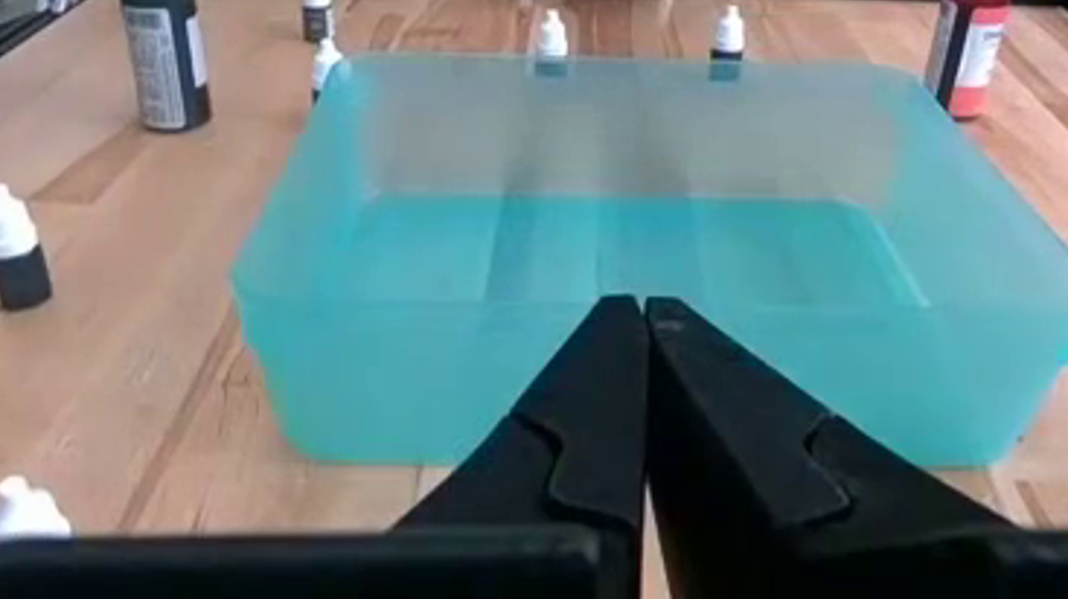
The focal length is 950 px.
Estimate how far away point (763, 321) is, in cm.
26.5
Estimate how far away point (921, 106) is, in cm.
38.8
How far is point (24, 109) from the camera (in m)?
0.510
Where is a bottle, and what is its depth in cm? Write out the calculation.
Pixel: (973, 7)
Edges: (941, 0), (1009, 15)
Span in the image = √((1009 - 941)² + (15 - 0)²) = 70 px
Real span ≈ 3.5 cm
Distance = focal length × real span / span in the image = 950 × 3.5 / 70 = 47.5 cm
